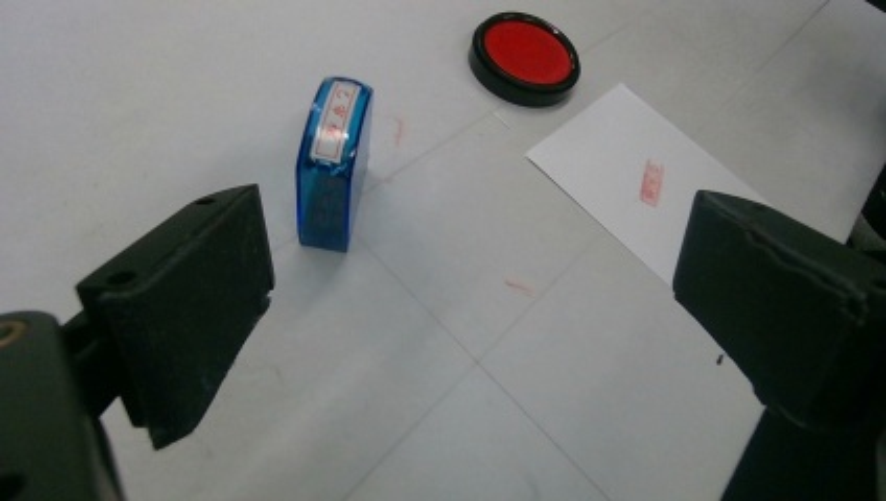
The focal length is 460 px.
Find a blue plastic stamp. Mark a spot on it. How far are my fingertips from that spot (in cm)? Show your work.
Where the fingertips would meet: at (462, 231), depth ≈ 10.8 cm
Blue plastic stamp: at (333, 151), depth ≈ 15.9 cm
Forward = object depth − fingertip depth = 15.9 − 10.8 = 5.1 cm
Right of the fingertips ≈ -4.3 cm
Down from the fingertips ≈ -3.0 cm
Total distance = √(forward² + right² + down²) = √(5.1² + (-4.3)² + (-3.0)²) = 7.3 cm
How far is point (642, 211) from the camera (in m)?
0.248
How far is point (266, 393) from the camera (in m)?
0.163
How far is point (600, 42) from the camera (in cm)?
31.5
